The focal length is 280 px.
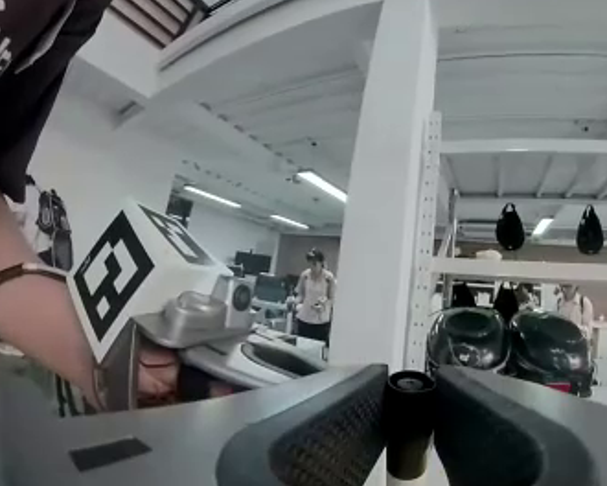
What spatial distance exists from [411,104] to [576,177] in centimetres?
78.7

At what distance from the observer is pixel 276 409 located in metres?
0.075

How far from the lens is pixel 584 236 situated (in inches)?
34.23

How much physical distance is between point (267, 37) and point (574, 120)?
2.537 m

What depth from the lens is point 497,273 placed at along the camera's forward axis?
0.682 metres

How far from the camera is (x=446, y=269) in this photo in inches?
30.85

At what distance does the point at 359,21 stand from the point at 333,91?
1.066 metres

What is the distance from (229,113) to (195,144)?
1240 millimetres

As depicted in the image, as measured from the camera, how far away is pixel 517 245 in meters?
1.061

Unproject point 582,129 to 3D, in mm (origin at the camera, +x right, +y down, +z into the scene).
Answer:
(2415, -1079, 1536)

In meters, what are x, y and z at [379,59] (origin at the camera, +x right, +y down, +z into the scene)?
(0.256, -0.739, 0.968)

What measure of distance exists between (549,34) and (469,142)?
1.242 metres

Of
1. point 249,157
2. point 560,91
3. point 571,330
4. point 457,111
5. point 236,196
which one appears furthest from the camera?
point 236,196

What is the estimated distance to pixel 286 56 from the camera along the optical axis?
65.65 inches

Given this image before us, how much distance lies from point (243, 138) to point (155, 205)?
1.548 m

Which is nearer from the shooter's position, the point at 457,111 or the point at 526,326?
the point at 526,326

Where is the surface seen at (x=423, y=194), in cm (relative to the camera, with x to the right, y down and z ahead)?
(39.2, -16.6, 85.5)

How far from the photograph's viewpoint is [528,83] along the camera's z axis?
139.2 centimetres

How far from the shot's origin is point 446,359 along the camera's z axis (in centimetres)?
75.6

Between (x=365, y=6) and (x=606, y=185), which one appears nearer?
(x=606, y=185)

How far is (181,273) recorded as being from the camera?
0.170 meters

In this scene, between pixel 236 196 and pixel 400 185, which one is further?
pixel 236 196

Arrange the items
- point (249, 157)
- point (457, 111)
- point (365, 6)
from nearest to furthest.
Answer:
1. point (365, 6)
2. point (457, 111)
3. point (249, 157)
